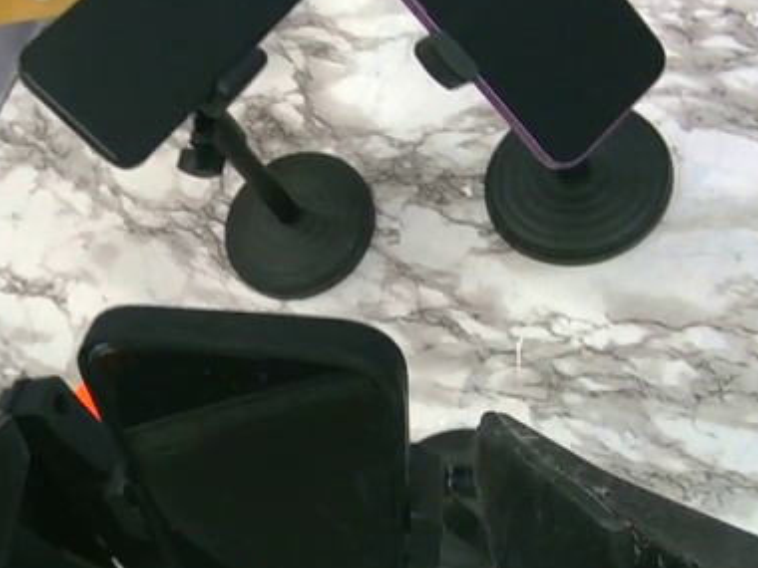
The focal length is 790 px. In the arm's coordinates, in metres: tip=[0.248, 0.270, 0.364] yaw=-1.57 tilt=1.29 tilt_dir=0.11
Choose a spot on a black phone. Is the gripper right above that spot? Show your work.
Black phone: pixel (132, 58)
Where the gripper would land: (332, 487)
Gap right in the image ≈ -0.102 m
Gap up in the image ≈ 0.214 m
Image right, in the arm's axes = (cos(yaw), sin(yaw)) = (cos(-1.57), sin(-1.57)) = (0.001, -1.000)
Image up, in the arm's axes = (-sin(yaw), cos(yaw)) = (1.000, 0.001)
Move = gap right * image right + gap up * image up = -0.102 * (0.001, -1.000) + 0.214 * (1.000, 0.001) = (0.214, 0.102) m
Goal = tip + move = (0.248, 0.270) + (0.214, 0.102) = (0.462, 0.372) m
Distance to move = sqrt(0.214^2 + 0.102^2) = 0.237 m
Lined up (within 0.02 m)? 0.237 >= 0.02, so no
